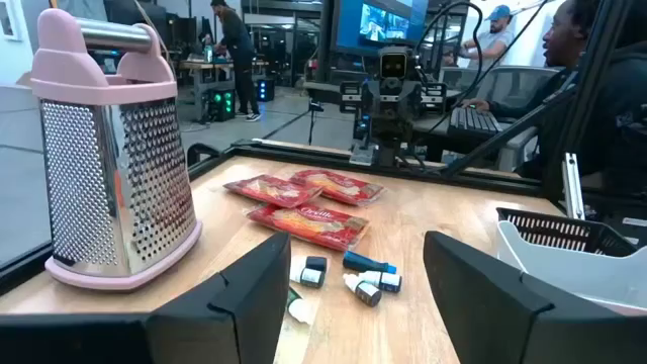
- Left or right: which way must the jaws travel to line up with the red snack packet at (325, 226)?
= left
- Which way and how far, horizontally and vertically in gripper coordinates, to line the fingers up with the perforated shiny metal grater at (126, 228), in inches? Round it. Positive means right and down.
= (-8, 4)
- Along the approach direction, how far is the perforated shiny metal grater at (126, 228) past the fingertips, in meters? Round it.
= 0.18
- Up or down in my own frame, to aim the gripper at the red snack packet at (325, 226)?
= down
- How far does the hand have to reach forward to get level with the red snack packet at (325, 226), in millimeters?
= 325
